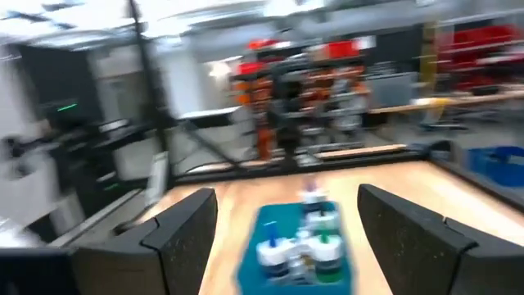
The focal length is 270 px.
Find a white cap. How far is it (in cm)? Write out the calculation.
Position in the image: (326, 252)
Endpoints: (310, 248), (341, 248)
Size in pixels = 341 − 310 = 31 px
Actual size ≈ 3.1 cm
Distance from the camera = focal length × actual size / size in pixels = 270 × 3.1 / 31 = 27.0 cm
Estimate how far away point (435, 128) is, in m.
3.577
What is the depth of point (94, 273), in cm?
3.8
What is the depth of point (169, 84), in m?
4.655
